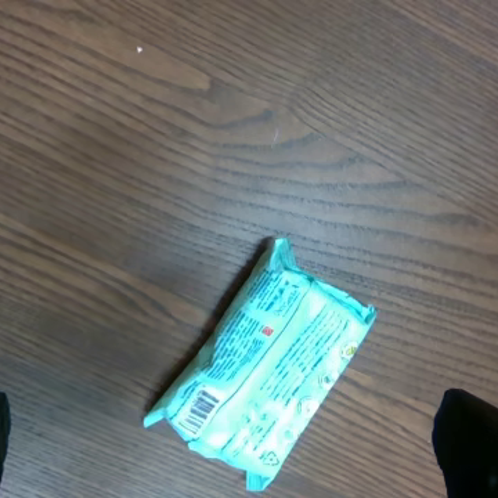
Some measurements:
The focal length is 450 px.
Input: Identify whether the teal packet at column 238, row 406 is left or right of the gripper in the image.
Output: Right.
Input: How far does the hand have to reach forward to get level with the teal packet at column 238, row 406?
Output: 4.4 inches.
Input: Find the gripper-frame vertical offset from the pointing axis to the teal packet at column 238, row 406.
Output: 4.4 inches down.
